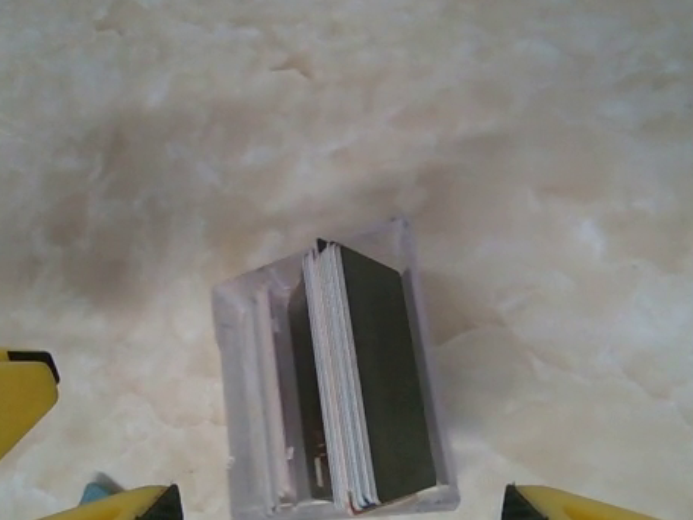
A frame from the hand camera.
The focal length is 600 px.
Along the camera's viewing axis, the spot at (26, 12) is 45.3 cm out.
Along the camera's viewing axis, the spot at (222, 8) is 36.9 cm out.
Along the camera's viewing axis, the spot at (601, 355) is 23.9 cm out.
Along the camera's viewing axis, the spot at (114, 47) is 40.2 cm out.
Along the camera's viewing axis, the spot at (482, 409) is 25.3 cm out.
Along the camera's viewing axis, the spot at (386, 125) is 30.4 cm out.
